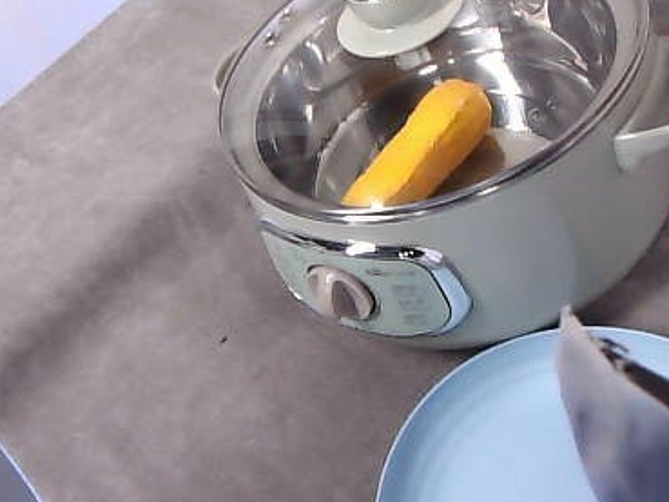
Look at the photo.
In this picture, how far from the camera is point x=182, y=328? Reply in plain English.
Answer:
57.6 centimeters.
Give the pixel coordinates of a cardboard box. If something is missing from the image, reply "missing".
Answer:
missing
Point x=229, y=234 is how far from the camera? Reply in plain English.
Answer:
Looks like 61.9 centimeters.
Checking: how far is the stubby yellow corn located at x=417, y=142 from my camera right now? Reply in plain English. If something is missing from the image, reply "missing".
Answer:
The depth is 48.3 centimeters.
